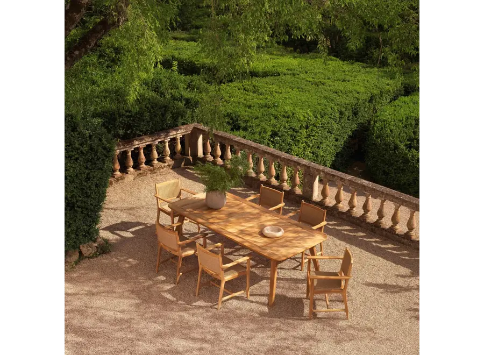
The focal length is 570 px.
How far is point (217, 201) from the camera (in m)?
8.945
